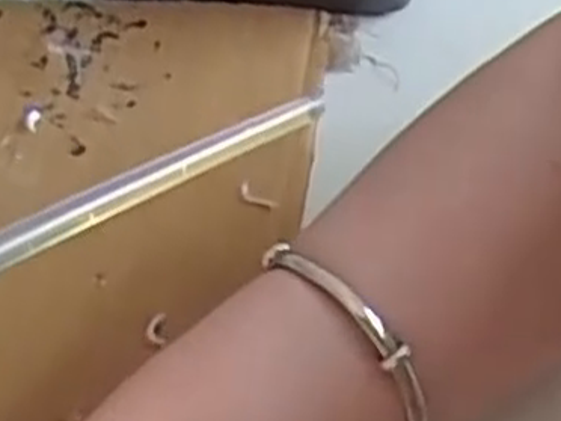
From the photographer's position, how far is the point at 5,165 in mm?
396

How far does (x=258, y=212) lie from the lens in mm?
375

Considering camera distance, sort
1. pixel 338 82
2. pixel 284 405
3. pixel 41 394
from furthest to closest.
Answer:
1. pixel 338 82
2. pixel 41 394
3. pixel 284 405

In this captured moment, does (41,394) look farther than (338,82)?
No

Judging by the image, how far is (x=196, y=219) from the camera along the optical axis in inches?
14.63

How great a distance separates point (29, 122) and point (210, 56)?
2.78 inches

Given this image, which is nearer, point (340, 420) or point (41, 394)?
point (340, 420)

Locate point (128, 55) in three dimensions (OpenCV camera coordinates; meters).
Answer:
(-0.058, -0.060, 0.425)

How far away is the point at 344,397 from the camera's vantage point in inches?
9.87

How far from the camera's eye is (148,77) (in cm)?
41.5

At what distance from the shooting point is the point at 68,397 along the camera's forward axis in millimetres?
333

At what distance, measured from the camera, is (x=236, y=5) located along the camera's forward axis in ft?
1.410

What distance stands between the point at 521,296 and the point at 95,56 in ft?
0.709

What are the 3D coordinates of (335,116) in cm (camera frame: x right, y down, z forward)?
(2.1, -3.5, 41.0)

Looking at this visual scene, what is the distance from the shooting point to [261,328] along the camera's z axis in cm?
25.6

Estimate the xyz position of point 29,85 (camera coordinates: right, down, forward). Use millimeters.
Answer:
(-94, -48, 421)

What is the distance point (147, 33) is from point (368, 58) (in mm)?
87

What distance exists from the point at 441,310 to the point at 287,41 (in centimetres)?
18.6

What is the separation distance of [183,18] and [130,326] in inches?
5.48

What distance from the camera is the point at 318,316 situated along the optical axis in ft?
0.835

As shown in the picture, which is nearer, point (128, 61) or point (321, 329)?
point (321, 329)

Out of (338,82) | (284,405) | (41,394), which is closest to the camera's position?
(284,405)
